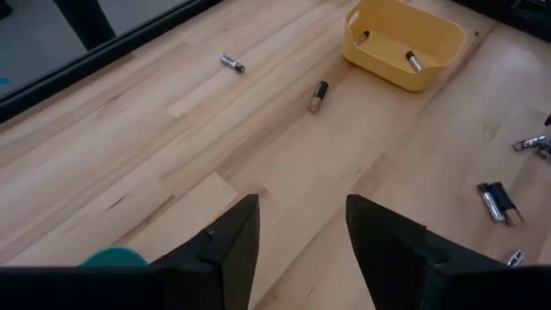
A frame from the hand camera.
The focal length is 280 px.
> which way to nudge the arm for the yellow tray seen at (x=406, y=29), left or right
Right
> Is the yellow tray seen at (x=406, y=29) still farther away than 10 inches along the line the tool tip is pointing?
Yes
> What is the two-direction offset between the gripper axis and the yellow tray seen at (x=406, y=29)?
7.4 inches to the right; 3.7 inches up
